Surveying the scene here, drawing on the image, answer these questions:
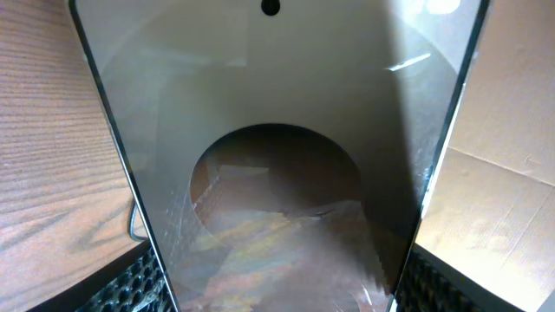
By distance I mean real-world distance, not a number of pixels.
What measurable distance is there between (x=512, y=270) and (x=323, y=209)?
93.5 centimetres

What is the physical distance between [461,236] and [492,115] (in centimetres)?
33.2

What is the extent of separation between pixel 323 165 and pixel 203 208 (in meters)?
0.035

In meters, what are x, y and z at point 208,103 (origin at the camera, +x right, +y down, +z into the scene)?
(-0.016, -0.012, 0.064)

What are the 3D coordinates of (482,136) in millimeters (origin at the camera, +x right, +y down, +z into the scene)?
(522, -51, 717)

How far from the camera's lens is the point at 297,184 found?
0.244 ft

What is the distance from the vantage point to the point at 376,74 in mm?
61

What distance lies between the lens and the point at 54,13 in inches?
6.93

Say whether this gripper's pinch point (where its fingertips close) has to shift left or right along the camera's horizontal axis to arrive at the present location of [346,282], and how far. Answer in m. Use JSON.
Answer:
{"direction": "right", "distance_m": 0.022}

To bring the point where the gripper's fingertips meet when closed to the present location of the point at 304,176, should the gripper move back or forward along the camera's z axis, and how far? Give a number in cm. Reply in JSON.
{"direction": "back", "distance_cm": 2.2}

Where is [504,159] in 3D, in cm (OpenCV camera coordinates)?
(56.9, 0.7, 70.6)

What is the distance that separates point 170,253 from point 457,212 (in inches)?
34.08

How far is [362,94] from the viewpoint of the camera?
0.063 m

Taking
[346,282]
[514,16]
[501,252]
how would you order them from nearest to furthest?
[346,282]
[514,16]
[501,252]

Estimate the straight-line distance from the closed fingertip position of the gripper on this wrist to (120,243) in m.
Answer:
0.301

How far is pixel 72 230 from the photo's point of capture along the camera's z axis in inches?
10.09

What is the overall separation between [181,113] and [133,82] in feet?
0.040

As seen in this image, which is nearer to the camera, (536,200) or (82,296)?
(82,296)

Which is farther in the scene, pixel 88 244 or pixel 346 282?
pixel 88 244

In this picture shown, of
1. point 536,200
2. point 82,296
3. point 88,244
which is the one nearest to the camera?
point 82,296

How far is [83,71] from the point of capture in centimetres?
20.7

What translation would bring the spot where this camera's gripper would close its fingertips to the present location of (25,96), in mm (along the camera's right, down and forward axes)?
(-163, -72, 85)

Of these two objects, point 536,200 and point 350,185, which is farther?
point 536,200

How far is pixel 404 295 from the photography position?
91mm

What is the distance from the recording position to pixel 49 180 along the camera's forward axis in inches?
8.55

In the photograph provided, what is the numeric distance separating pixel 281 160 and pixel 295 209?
1.6cm

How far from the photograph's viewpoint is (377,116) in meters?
0.065
